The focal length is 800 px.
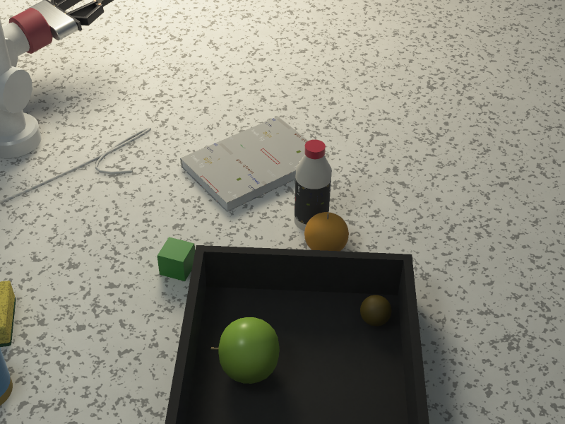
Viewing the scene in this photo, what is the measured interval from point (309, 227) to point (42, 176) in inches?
18.61

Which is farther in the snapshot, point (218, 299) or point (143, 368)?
point (218, 299)

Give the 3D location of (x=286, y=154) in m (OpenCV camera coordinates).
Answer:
(0.007, -0.097, 1.359)

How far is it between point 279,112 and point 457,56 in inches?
16.25

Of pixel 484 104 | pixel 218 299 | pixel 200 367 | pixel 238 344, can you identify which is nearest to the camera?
pixel 238 344

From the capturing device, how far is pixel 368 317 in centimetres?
108.6

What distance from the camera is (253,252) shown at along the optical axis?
1.110 metres

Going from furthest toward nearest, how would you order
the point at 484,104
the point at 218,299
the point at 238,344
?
the point at 484,104
the point at 218,299
the point at 238,344

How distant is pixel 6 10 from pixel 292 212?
2.910 feet

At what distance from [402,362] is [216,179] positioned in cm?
44.1

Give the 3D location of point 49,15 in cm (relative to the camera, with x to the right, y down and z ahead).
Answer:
(-42.3, -35.6, 145.9)

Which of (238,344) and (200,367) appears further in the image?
(200,367)

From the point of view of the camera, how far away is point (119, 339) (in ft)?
3.575

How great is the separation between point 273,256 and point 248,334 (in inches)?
5.98

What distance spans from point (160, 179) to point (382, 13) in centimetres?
70.8

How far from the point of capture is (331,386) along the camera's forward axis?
103.5 centimetres

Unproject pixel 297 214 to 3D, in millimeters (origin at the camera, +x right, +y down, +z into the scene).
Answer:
(23, 4, 1240)

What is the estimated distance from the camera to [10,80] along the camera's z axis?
128.6 centimetres

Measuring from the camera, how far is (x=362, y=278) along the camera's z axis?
3.715ft

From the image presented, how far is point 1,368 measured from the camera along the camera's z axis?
987mm

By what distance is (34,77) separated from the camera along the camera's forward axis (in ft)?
5.102

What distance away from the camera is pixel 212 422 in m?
0.993
